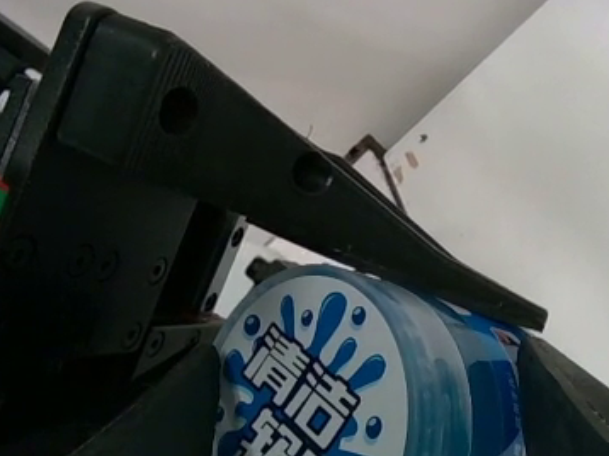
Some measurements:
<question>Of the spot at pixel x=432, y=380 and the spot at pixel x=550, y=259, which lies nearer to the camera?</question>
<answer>the spot at pixel x=432, y=380</answer>
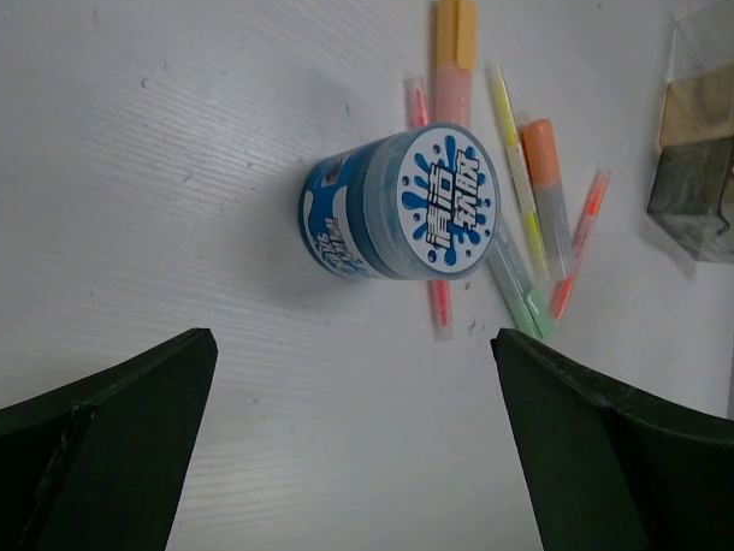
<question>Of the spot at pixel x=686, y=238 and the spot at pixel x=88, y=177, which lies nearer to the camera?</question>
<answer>the spot at pixel x=88, y=177</answer>
